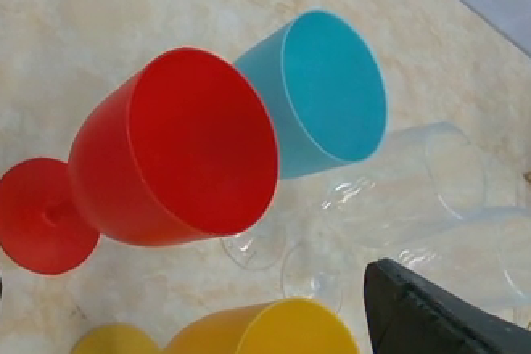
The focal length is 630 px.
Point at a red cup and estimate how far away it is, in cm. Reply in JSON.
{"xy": [172, 164], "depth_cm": 32.7}
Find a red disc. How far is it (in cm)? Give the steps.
Pixel: (44, 234)
Edge pixels: (14, 165), (65, 271)
Size in pixels = sqrt((65 - 14)^2 + (271 - 165)^2) = 118 px
Physical size: about 7.4 cm
Depth = focal length * physical size / size in pixels = 630 * 7.4 / 118 = 39.5 cm
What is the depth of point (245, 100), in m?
0.297
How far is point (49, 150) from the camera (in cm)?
41.2
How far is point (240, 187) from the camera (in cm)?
29.9
